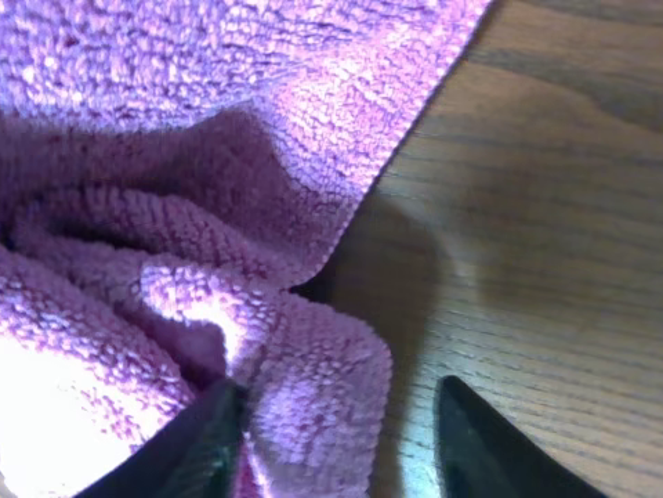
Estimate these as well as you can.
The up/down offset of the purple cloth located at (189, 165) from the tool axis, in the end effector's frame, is 4.2 centimetres up.
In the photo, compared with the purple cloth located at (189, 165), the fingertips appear lower.
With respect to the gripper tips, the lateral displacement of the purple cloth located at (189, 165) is 3.7 centimetres left.
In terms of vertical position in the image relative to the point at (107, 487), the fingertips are further up.
